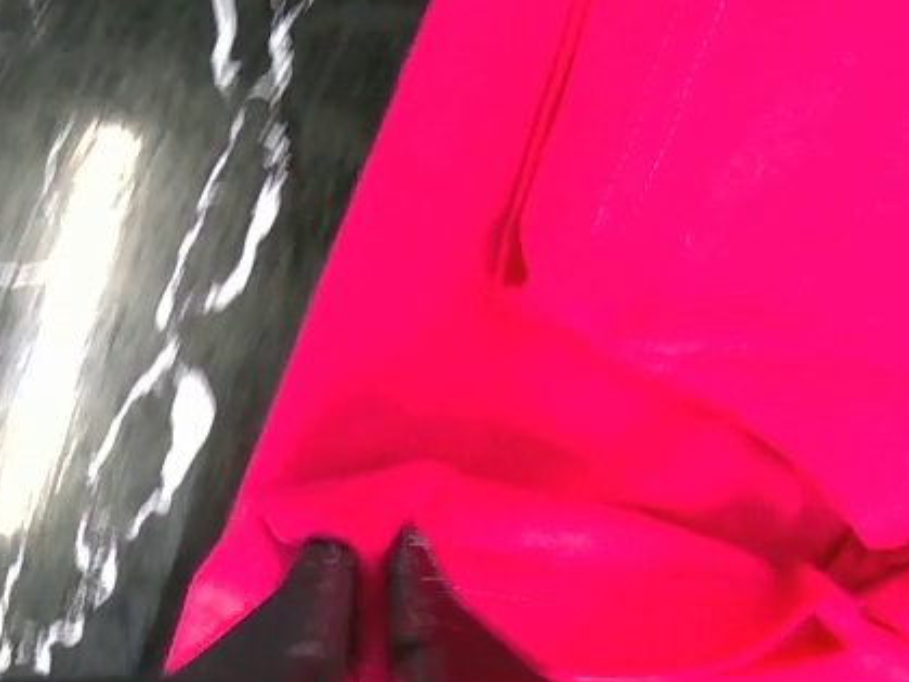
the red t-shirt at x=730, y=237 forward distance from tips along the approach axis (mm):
47
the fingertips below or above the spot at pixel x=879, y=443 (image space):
below
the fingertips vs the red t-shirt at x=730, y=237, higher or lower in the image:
lower
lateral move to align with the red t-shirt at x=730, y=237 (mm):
65 right
